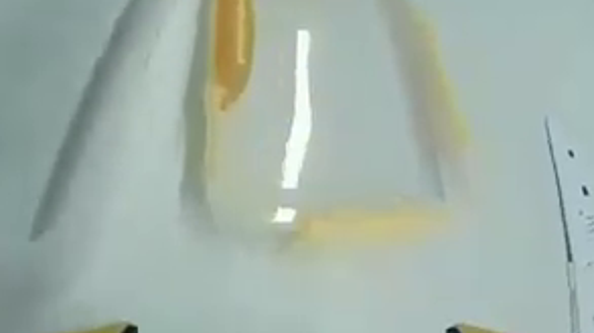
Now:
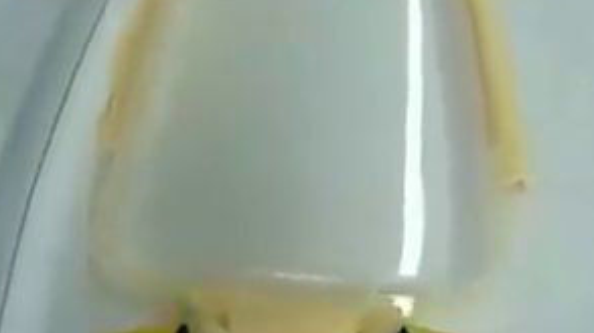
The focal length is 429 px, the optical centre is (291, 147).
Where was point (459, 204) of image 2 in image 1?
[421, 159]
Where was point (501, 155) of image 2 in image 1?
[442, 137]
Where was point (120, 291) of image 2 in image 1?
[216, 187]
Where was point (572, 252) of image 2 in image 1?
[485, 201]
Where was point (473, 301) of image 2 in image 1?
[434, 217]
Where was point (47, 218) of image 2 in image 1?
[147, 128]
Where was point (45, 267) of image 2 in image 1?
[147, 165]
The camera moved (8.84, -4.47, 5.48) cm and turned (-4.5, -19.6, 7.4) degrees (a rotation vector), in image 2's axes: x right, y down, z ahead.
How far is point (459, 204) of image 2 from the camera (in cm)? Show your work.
Same point in image 1: (421, 159)
Lens distortion: too large to triangulate
Depth by eye ≈ 14.2 cm
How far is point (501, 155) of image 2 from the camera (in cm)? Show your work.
Same point in image 1: (442, 137)
Lens distortion: too large to triangulate
Depth by eye ≈ 15.0 cm
